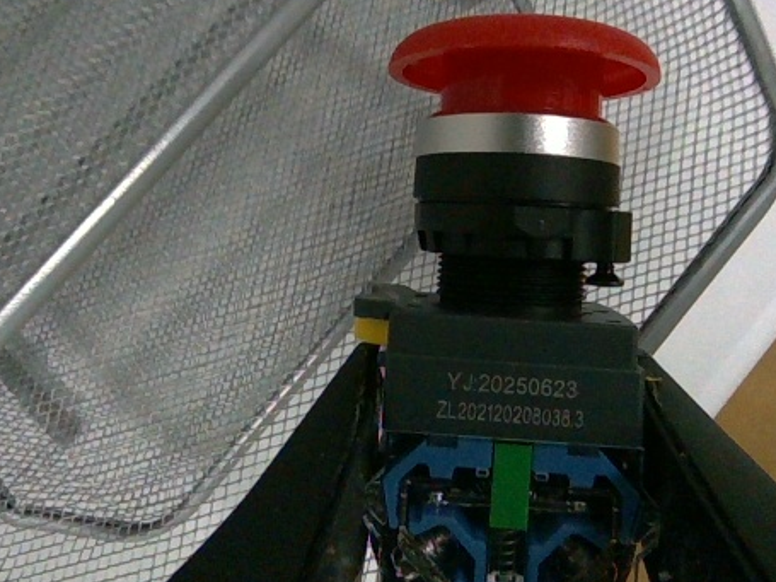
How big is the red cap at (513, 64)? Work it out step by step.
Physical span: about 3.5 cm
Edges: (391, 60), (659, 69)
Span in the image = sqrt((659 - 391)^2 + (69 - 60)^2) = 268 px
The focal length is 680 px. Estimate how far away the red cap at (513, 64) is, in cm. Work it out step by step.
Depth = focal length * physical span / span in the image = 680 * 3.5 / 268 = 8.9 cm
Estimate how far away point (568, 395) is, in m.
0.080
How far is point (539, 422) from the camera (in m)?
0.080
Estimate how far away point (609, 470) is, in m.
0.081
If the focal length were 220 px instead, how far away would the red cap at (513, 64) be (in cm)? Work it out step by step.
Depth = focal length * physical span / span in the image = 220 * 3.5 / 268 = 2.9 cm
